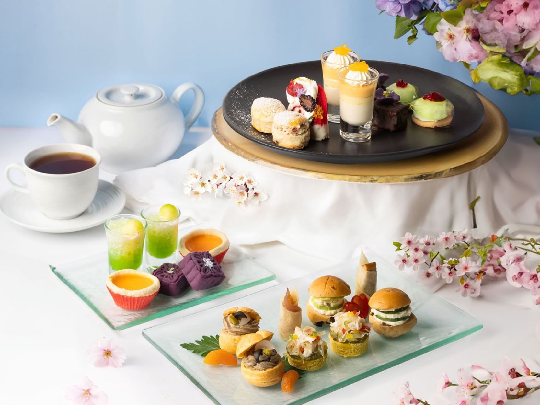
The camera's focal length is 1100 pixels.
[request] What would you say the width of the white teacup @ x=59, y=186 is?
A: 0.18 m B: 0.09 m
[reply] B: 0.09 m
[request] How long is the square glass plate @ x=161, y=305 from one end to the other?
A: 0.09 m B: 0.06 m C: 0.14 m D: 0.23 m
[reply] D: 0.23 m
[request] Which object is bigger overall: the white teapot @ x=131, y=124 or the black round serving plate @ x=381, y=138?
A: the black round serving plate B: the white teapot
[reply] A: the black round serving plate
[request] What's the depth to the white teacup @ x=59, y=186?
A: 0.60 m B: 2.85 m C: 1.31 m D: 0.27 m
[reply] C: 1.31 m
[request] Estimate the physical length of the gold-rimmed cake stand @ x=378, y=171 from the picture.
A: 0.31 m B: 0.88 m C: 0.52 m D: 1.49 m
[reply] A: 0.31 m
